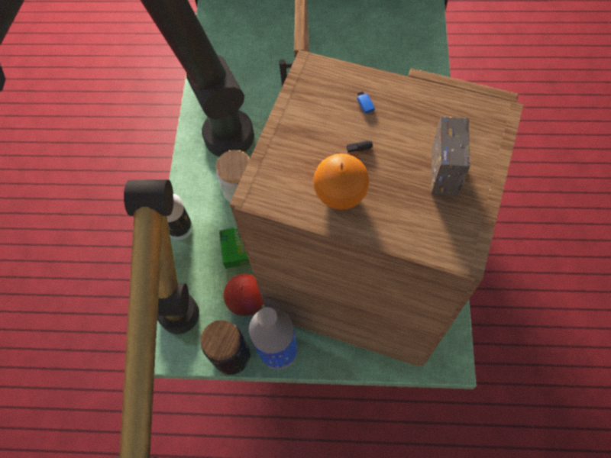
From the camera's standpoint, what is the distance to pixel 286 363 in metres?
1.005

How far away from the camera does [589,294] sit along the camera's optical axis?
1778 mm

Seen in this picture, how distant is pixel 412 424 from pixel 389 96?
1176 mm

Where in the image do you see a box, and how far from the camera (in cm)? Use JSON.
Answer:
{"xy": [450, 156], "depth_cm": 61.4}

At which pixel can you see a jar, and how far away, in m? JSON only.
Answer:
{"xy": [225, 347], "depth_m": 0.923}

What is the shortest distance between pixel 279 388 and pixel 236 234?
74.4 centimetres

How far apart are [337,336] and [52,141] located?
5.062ft

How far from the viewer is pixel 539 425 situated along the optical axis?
1622 millimetres

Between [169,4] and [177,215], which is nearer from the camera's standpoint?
[169,4]

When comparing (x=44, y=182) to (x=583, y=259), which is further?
(x=44, y=182)

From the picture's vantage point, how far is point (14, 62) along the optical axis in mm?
2272

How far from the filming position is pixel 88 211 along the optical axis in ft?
6.476

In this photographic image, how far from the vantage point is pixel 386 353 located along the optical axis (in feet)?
3.323

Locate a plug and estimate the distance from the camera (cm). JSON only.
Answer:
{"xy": [365, 102], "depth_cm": 71.8}

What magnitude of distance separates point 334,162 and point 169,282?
449 mm

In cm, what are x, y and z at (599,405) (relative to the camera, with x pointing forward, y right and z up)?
(163.8, 83.2, -50.1)

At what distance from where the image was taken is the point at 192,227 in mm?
1147

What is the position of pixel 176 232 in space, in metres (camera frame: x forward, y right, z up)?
(1.113, -0.248, -0.007)

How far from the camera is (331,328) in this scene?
99.1cm

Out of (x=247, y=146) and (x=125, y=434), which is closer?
(x=125, y=434)
